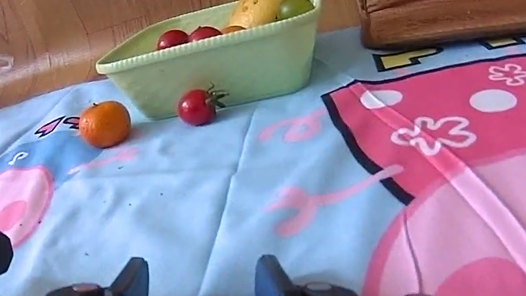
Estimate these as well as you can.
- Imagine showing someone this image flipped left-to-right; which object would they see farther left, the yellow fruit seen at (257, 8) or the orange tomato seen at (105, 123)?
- The yellow fruit
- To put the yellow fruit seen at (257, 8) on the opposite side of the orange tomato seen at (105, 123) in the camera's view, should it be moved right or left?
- Left
